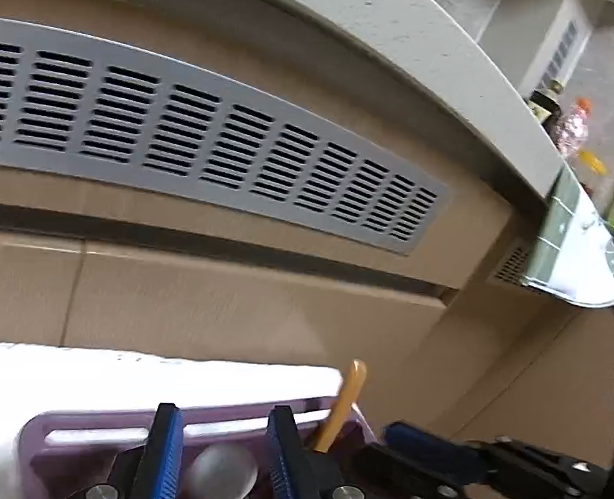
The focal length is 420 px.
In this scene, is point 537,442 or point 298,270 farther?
point 537,442

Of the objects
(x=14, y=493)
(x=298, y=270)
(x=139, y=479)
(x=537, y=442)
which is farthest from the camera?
(x=537, y=442)

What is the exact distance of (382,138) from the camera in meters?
0.30

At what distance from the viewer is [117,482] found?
0.236 feet

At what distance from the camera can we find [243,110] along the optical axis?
0.24 meters

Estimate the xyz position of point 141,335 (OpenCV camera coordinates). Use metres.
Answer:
(-0.132, 0.068, 0.310)

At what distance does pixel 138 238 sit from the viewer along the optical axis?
0.27 m

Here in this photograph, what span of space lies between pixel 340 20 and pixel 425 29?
0.208ft

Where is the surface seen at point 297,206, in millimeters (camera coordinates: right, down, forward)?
(-6, -31, 305)

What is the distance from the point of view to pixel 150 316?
30.3 centimetres

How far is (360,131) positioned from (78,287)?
22.7 centimetres

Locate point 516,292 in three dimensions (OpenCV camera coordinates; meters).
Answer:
(0.352, 0.059, 0.631)

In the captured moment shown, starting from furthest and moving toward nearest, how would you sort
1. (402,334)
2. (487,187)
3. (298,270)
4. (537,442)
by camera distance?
(537,442) > (402,334) > (487,187) > (298,270)

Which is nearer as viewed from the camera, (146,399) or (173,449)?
(173,449)

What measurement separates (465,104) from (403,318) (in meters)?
0.28

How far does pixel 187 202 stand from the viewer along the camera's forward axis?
0.26m

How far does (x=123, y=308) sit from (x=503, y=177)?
1.301 ft

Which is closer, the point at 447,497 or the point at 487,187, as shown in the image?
the point at 447,497

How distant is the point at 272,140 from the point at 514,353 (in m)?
0.79

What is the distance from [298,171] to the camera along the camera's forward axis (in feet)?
0.94

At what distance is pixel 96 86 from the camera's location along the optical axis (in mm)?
185

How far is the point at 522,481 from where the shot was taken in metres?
0.16

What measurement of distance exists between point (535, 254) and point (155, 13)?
1.464 feet
